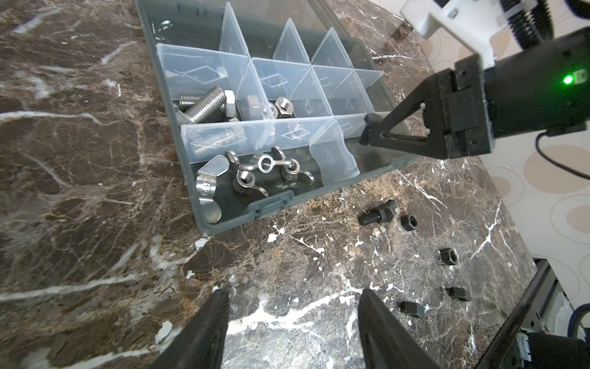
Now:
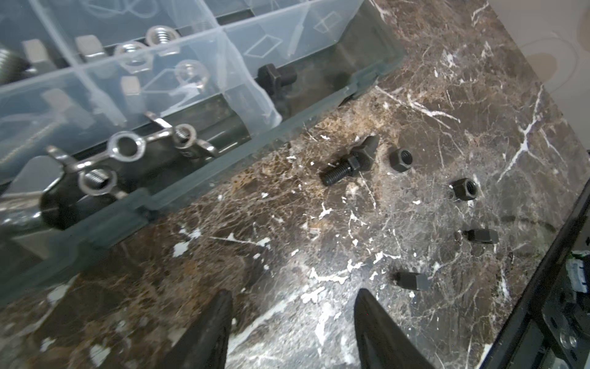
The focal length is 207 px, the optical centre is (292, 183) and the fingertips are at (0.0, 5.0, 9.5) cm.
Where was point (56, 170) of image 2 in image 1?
[226, 165]
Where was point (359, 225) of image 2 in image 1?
[379, 259]
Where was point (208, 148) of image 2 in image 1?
[311, 178]
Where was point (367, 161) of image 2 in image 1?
[390, 215]
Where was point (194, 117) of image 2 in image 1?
[289, 155]
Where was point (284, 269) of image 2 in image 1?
[330, 274]
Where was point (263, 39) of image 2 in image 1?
[345, 124]
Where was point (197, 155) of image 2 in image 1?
[294, 180]
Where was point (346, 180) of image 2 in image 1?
[373, 225]
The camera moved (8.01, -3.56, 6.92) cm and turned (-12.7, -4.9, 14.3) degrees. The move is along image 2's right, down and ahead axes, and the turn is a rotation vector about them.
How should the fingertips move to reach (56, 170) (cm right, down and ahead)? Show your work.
Same point in image 1: (226, 165)
Lens distortion: small
Without the rotation = (226, 165) rotated by (12.7, 4.9, -14.3) degrees = (235, 134)
Parallax in x = 235 - 56 = 179 px
Pixels from centre = 235 - 292 = -57 px
Depth = (focal length · move right - pixels from centre · move ahead) / parallax = (207 · 8.01 - (-57) · 6.92) / 179 = (1658.07 - (-394.44)) / 179 = 2052.51 / 179 = 11.5 cm
Right of the camera = (x - centre x) · depth / focal length = (56 - 292) · 11.5 / 207 = -13.1 cm
Down from the camera = (y - centre y) · depth / focal length = (170 - 183) · 11.5 / 207 = -0.7 cm
From the fingertips = (right, down, depth) - fingertips = (-13.1, -0.7, 11.5) - (0.0, 5.0, 9.5) = (-13.1, -5.7, 2.0) cm
Is that point where the fingertips would close? no
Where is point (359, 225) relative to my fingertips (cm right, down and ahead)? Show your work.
Same point in image 1: (379, 259)
Lens distortion: small
Without the rotation = (379, 259) rotated by (12.7, 4.9, -14.3) degrees = (407, 187)
Parallax in x = 407 - 359 = 48 px
Pixels from centre = 407 - 292 = 115 px
Depth = (focal length · move right - pixels from centre · move ahead) / parallax = (207 · 8.01 - 115 · 6.92) / 48 = (1658.07 - 795.8) / 48 = 862.27 / 48 = 18.0 cm
Right of the camera ≈ 5.9 cm
Down from the camera ≈ 3.5 cm
From the fingertips = (right, down, depth) - fingertips = (5.9, 3.5, 18.0) - (0.0, 5.0, 9.5) = (5.9, -1.5, 8.5) cm
Is that point where the fingertips would close? no
